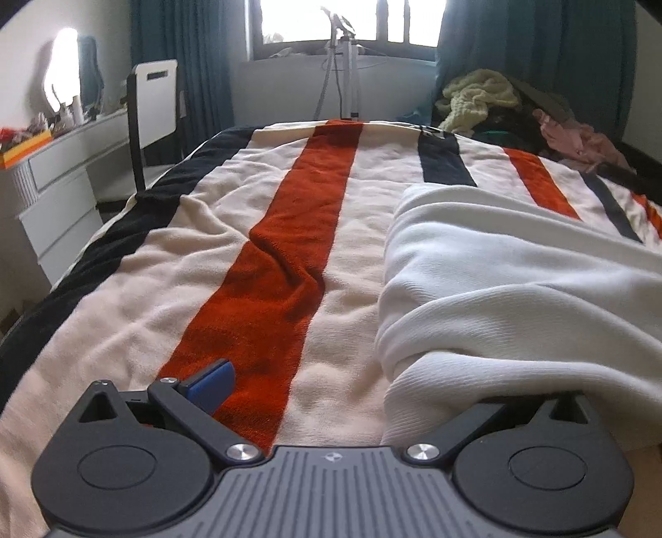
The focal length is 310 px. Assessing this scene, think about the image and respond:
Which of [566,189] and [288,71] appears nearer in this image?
[566,189]

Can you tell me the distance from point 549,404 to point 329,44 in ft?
5.464

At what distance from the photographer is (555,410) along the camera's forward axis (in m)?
0.072

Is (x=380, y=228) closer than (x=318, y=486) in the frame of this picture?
No

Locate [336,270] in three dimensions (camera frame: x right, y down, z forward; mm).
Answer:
(0, -13, 261)

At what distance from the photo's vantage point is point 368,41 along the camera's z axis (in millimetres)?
1361

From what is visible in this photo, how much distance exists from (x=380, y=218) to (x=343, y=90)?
1.486 metres

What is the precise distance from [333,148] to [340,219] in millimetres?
244

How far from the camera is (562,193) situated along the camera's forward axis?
462 millimetres

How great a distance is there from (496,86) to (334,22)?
0.824 meters

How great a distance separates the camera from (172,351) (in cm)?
18.6

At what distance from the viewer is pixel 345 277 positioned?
25.3cm

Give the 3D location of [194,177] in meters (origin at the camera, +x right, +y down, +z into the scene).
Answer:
(-0.201, -0.153, 0.385)

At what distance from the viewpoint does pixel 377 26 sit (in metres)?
1.314

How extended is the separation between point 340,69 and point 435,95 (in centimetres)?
52.7

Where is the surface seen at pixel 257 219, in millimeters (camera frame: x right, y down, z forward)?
(-85, -71, 321)

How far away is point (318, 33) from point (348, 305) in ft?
6.200

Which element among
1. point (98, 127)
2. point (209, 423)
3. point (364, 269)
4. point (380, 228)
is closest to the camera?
point (209, 423)

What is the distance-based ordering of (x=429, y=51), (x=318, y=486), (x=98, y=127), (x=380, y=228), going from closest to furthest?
(x=318, y=486)
(x=380, y=228)
(x=98, y=127)
(x=429, y=51)

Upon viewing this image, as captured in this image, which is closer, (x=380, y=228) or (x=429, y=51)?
(x=380, y=228)

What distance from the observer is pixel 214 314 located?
0.705ft

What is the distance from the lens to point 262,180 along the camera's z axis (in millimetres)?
392

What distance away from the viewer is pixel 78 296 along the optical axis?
20.5 centimetres
